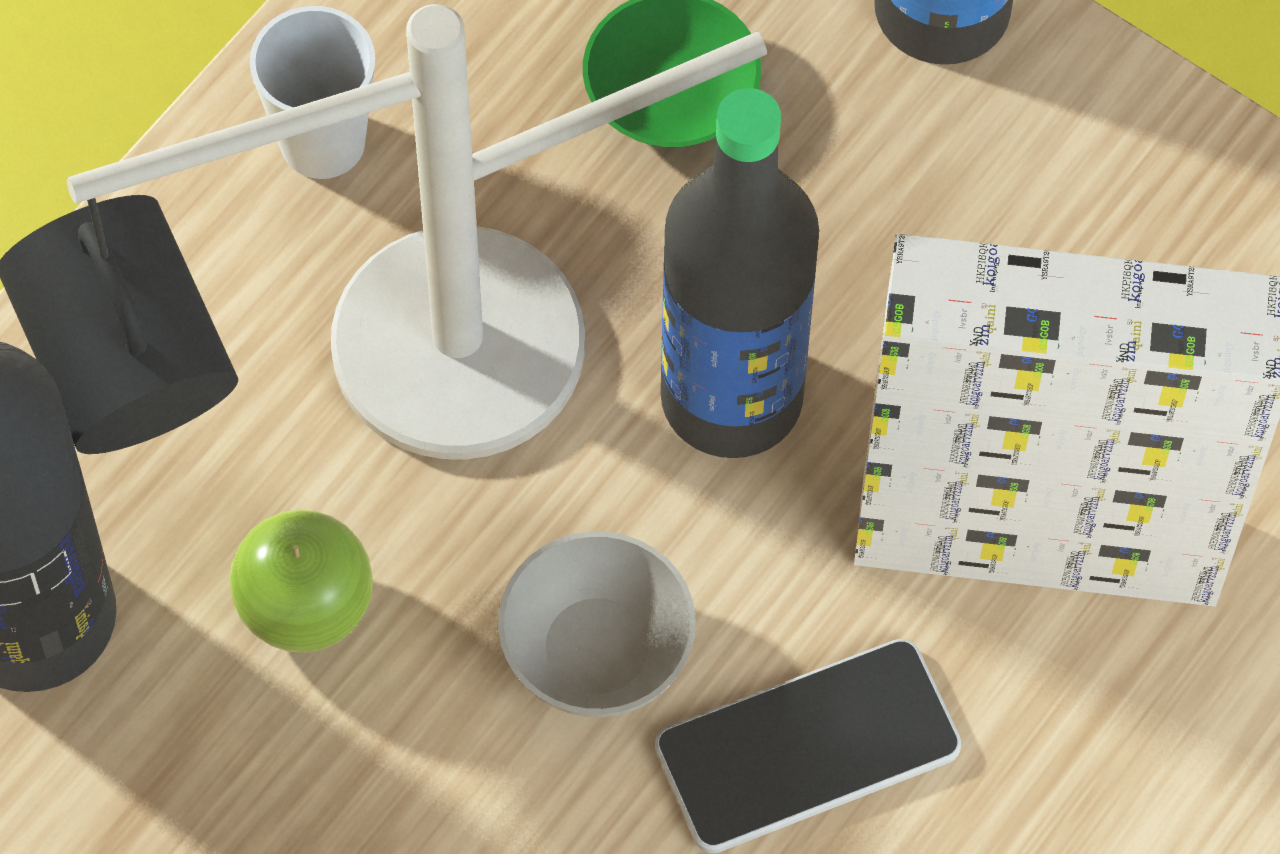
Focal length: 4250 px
(1) Estimate how far from the lens the bowl seen at (657, 48) is. (in meters) A rough figure will do.
Solution: approximately 2.3 m
(2) Estimate, in the real 3D scene, the distance from the phone seen at (807, 745) to the cup seen at (310, 72). (in meters) A rough figure will do.
Solution: approximately 0.5 m
(3) Is the cup seen at (310, 72) at less than 5 m from the camera? Return a boolean.
Solution: true
